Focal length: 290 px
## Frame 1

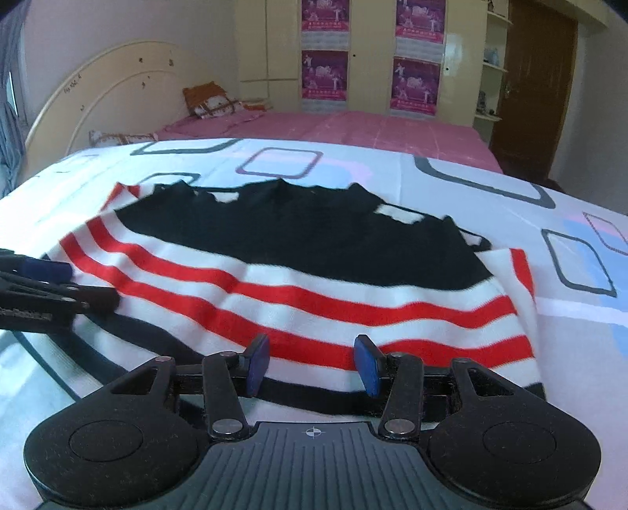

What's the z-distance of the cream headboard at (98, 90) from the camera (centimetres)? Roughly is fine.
92
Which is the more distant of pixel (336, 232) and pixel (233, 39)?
pixel (233, 39)
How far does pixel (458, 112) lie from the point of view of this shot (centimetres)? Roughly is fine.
196
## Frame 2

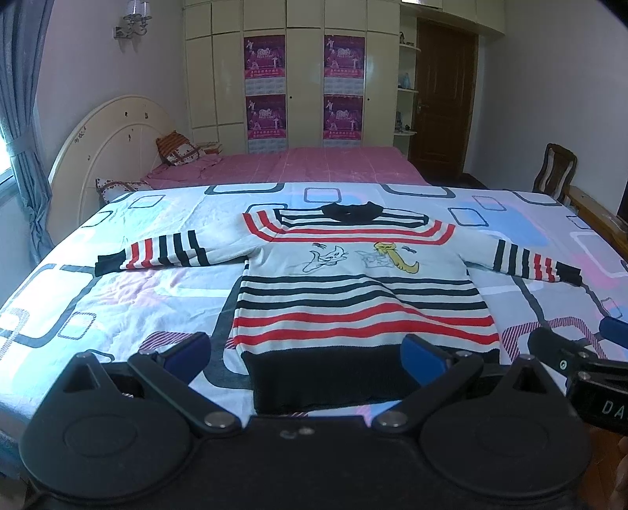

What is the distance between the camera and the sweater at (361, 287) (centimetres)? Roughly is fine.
47
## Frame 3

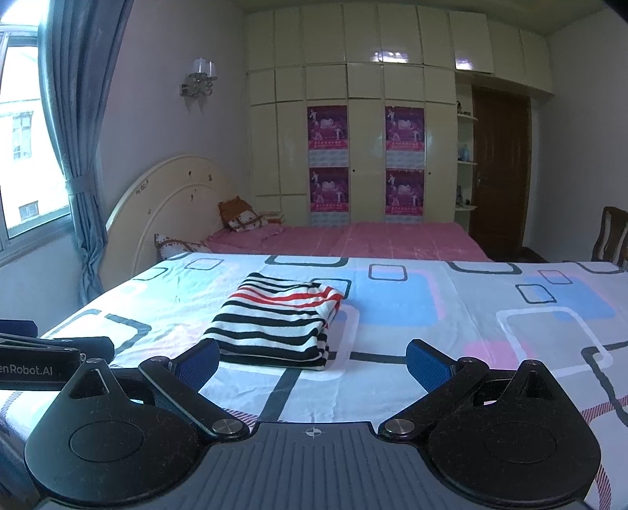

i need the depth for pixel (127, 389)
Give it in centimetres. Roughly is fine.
7
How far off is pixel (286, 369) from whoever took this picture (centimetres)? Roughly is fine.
43
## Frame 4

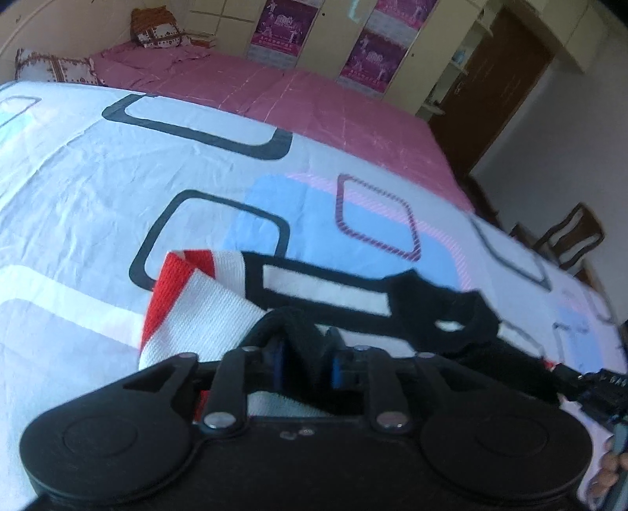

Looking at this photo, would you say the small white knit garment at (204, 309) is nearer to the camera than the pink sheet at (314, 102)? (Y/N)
Y
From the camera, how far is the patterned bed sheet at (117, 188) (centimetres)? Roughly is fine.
21
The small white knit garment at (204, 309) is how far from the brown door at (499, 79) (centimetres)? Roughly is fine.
336
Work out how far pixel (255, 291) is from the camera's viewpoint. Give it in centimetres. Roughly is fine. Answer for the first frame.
19
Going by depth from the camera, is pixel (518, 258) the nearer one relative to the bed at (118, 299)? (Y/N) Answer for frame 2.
N
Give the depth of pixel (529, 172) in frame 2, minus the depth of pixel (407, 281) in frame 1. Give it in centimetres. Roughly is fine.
195
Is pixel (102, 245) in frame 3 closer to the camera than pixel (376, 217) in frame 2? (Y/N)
N
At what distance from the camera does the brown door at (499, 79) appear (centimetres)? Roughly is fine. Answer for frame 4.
204
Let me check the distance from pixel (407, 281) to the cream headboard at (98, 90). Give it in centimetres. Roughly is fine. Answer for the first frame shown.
158
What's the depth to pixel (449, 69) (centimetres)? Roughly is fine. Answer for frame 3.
214
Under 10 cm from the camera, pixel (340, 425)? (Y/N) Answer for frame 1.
Y
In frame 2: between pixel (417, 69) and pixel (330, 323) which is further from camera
pixel (417, 69)
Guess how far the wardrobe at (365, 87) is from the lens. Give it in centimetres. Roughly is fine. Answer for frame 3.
237
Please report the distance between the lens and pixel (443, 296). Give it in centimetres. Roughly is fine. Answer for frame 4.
27
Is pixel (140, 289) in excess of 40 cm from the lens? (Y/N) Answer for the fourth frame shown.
N
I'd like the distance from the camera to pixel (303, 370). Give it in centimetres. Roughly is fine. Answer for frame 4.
14
